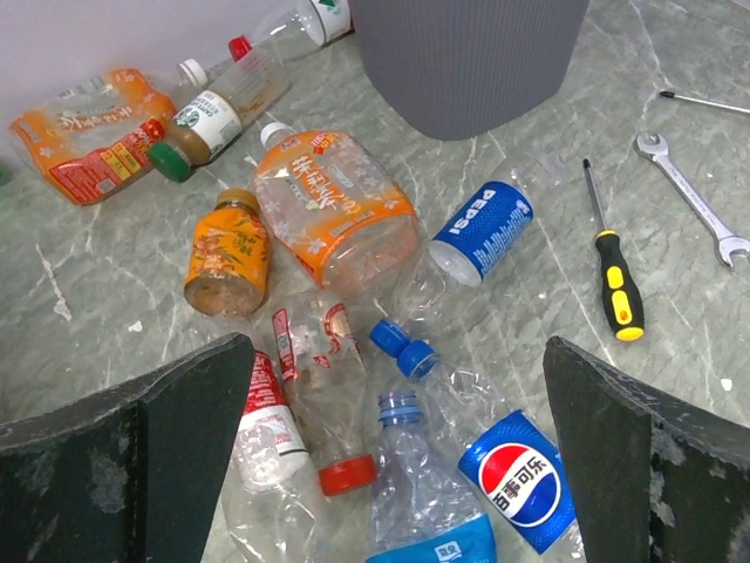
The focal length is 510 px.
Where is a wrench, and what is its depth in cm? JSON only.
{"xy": [650, 143], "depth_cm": 51.8}
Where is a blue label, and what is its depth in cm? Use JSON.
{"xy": [512, 463], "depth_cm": 33.1}
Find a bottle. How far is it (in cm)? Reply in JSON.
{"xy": [340, 219], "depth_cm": 40.6}
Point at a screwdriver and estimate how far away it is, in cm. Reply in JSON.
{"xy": [620, 292], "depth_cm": 41.1}
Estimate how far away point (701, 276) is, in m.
0.446
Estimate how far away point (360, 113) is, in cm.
56.5
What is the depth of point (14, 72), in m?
0.499
